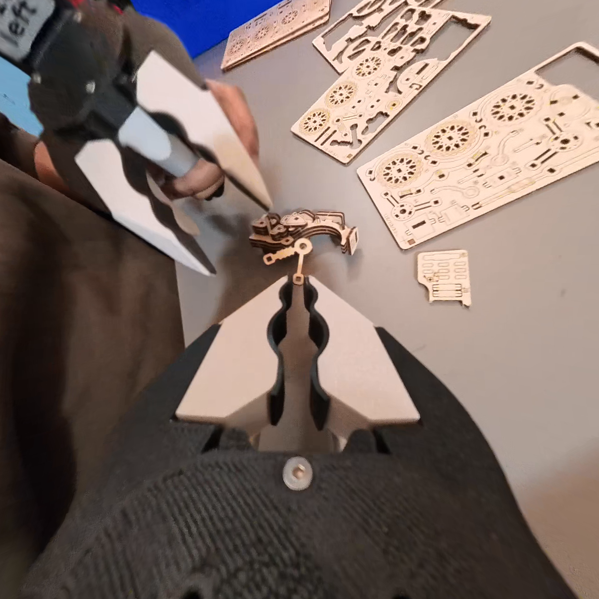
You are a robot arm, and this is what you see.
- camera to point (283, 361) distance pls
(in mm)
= 189
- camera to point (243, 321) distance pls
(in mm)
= 97
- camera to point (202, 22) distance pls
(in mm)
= 386
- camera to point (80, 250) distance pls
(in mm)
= 232
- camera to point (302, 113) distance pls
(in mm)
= 274
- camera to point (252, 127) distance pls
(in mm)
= 168
